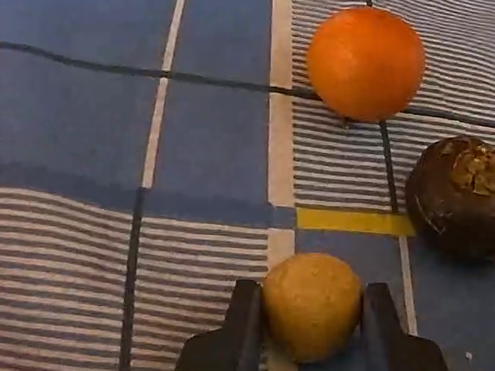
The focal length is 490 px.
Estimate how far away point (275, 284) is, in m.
0.116
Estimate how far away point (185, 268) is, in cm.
12.5
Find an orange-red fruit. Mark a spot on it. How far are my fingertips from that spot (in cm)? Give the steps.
Where the fingertips would meet: pixel (307, 294), depth ≈ 13.1 cm
Orange-red fruit: pixel (367, 57), depth ≈ 14.5 cm
Forward = object depth − fingertip depth = 14.5 − 13.1 = 1.4 cm
Right of the fingertips ≈ 1.8 cm
Down from the fingertips ≈ -6.8 cm
Total distance = √(forward² + right² + down²) = √(1.4² + 1.8² + (-6.8)²) = 7.2 cm
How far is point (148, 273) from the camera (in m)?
0.121
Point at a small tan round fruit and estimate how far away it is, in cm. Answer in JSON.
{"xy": [310, 290], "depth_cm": 11.2}
